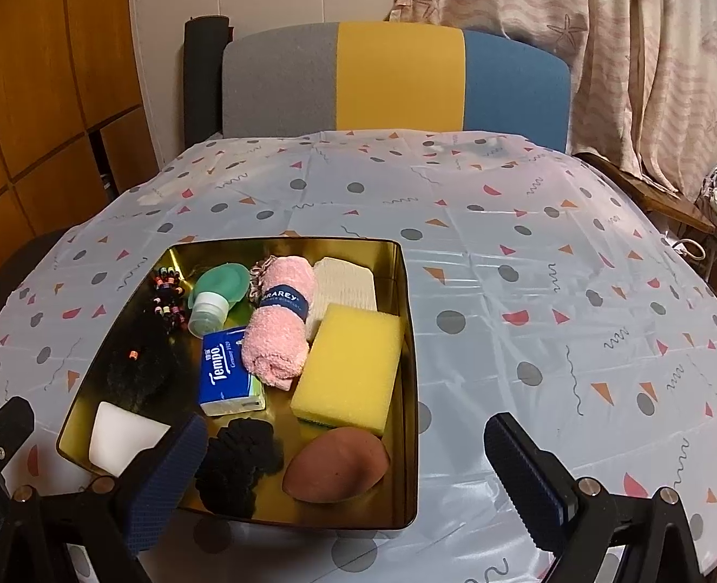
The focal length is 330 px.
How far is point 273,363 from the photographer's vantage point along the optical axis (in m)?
0.24

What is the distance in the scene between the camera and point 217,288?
0.31m

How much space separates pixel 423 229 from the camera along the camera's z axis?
0.47m

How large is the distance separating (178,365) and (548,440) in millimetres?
353

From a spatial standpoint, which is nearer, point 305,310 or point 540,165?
point 305,310

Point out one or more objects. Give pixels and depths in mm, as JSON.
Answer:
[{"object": "brown egg-shaped sponge", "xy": [337, 465], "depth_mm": 181}, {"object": "yellow sponge", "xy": [348, 368], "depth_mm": 246}, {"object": "white block", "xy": [124, 438], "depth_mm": 194}, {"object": "black scrunchie", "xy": [240, 465], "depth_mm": 204}, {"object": "round table", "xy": [565, 316], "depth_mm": 355}, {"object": "blue Tempo tissue pack", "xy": [229, 373], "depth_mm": 246}]

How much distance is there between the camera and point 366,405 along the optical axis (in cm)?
22.7

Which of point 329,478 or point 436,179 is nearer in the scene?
point 329,478

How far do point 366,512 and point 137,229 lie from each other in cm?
57.2

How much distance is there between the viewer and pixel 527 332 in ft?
1.10

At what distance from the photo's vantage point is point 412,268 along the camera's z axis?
0.40 metres

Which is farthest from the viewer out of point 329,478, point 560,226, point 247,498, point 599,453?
point 560,226

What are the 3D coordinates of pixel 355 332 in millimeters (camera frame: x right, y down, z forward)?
(-2, 33, 268)

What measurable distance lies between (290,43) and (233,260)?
852mm

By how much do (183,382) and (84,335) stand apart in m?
0.20

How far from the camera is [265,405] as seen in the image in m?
0.25

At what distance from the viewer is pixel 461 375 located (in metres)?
0.29

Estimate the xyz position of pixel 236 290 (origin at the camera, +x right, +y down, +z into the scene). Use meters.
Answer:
(-0.122, -0.002, 0.318)
